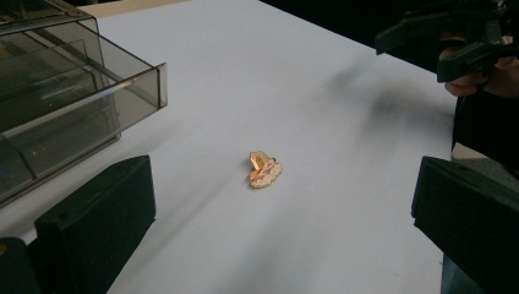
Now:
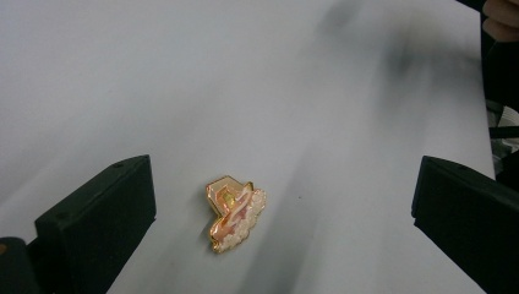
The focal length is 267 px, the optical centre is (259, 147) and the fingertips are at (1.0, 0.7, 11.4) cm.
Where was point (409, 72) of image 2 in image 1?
[390, 115]
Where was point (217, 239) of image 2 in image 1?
[253, 180]
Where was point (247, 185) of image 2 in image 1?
[272, 159]
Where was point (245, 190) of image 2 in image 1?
[270, 160]
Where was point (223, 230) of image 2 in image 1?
[257, 177]
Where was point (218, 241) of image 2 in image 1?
[253, 181]
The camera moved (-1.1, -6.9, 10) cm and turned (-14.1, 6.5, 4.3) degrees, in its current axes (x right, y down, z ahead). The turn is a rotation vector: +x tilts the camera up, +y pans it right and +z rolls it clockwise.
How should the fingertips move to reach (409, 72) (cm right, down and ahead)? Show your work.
Match in image 1: (390, 115)
Lens distortion: small
With the camera's turn undone = (390, 115) rotated by (14.1, -6.5, -4.3) degrees = (356, 39)
Disparity in x = 356 - 409 = -53 px
Pixels from centre = 356 - 259 = 97 px
Depth = (focal length * move right - pixels from centre * move ahead) / disparity = (267 * (-1.1) - 97 * 10) / (-53) = (-293.7 - 970) / (-53) = -1263.7 / (-53) = 23.8 cm
Right of the camera = (x - centre x) * depth / focal length = (409 - 259) * 23.8 / 267 = 13.4 cm
Down from the camera = (y - centre y) * depth / focal length = (72 - 147) * 23.8 / 267 = -6.7 cm
From the fingertips = (right, down, depth) - fingertips = (13.4, -6.7, 23.8) - (1.0, 0.7, 11.4) = (12.4, -7.4, 12.4) cm
Would closing now pinch that exact spot? no
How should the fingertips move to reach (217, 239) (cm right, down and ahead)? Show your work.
Match in image 1: (253, 180)
Lens distortion: small
With the camera's turn undone = (253, 180) rotated by (14.1, -6.5, -4.3) degrees = (222, 115)
Disparity in y = 115 - 239 = -124 px
Pixels from centre = 115 - 147 = -32 px
Depth = (focal length * move down - pixels from centre * move ahead) / disparity = (267 * (-6.9) - (-32) * 10) / (-124) = (-1842.3 - (-320)) / (-124) = -1522.3 / (-124) = 12.3 cm
Right of the camera = (x - centre x) * depth / focal length = (217 - 259) * 12.3 / 267 = -1.9 cm
Down from the camera = (y - centre y) * depth / focal length = (239 - 147) * 12.3 / 267 = 4.2 cm
From the fingertips = (right, down, depth) - fingertips = (-1.9, 4.2, 12.3) - (1.0, 0.7, 11.4) = (-2.9, 3.5, 0.9) cm
Would closing now pinch that exact spot? no
